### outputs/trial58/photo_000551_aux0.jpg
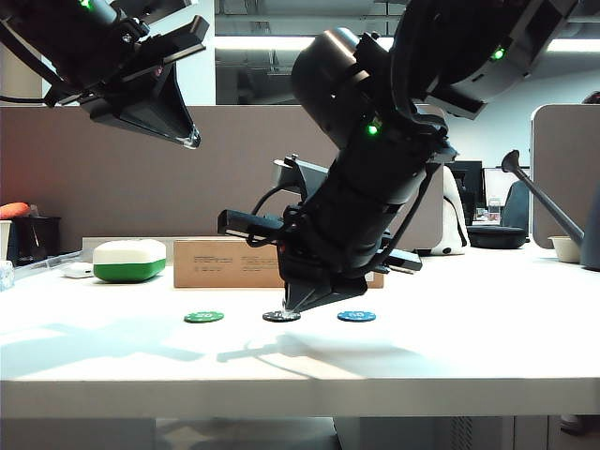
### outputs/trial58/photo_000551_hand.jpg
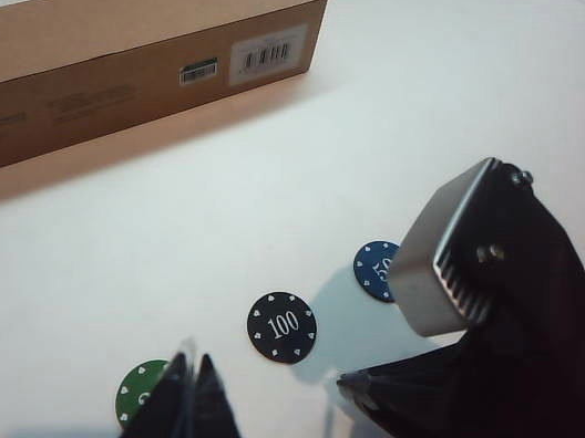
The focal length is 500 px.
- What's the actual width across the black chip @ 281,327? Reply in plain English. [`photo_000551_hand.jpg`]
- Approximately 0.039 m.
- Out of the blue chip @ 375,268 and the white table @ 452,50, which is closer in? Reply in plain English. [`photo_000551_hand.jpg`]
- Should be the blue chip.
